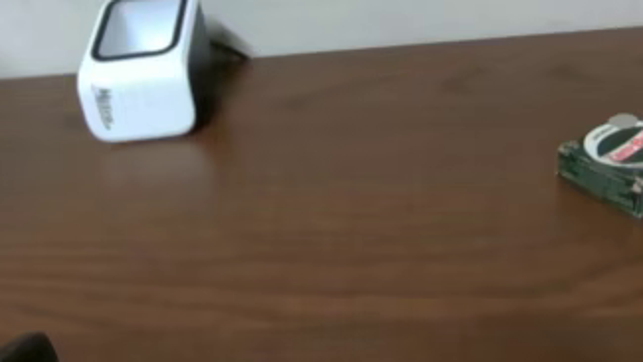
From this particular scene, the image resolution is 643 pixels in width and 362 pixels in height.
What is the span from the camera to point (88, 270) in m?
0.404

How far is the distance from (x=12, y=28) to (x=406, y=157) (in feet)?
1.469

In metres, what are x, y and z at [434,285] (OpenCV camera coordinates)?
(0.061, 0.055, 0.341)

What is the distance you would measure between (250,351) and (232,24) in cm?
38.4

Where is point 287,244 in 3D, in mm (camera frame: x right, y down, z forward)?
(-19, 37, 391)

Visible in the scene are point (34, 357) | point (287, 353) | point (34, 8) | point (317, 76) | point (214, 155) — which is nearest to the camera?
point (34, 357)

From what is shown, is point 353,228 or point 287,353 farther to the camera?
point 353,228

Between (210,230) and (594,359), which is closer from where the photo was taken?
(594,359)

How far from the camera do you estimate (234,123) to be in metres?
0.533

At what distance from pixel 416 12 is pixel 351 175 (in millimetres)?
225

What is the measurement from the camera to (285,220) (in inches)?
16.23

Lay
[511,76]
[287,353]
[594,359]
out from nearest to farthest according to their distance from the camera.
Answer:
1. [594,359]
2. [287,353]
3. [511,76]

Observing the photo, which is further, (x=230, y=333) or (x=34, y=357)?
(x=230, y=333)

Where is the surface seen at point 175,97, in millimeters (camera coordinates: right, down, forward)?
(-112, -65, 504)

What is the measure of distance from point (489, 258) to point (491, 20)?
0.311 m

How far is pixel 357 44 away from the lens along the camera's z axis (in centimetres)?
61.9

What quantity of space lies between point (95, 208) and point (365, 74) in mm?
252

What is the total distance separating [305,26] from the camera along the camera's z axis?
616 mm

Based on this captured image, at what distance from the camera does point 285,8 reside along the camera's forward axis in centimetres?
60.9

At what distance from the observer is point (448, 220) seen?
0.385 m

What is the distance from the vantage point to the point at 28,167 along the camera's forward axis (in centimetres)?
52.6

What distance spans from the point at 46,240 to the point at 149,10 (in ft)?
0.704

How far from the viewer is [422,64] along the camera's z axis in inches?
22.57
